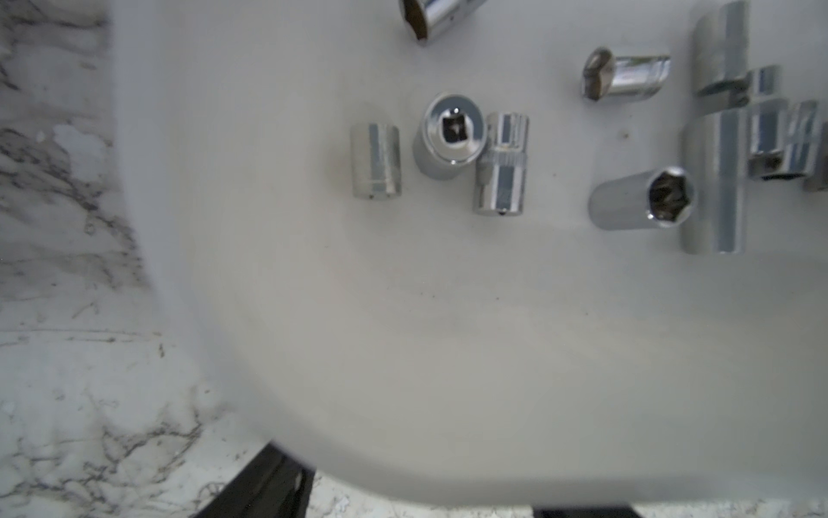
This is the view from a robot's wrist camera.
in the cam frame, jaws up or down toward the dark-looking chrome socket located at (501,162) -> up
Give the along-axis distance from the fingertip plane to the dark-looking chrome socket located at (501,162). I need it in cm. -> 3.4
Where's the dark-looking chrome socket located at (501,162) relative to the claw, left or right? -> right
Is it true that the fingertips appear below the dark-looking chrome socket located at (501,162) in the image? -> yes
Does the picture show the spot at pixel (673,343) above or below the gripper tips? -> above
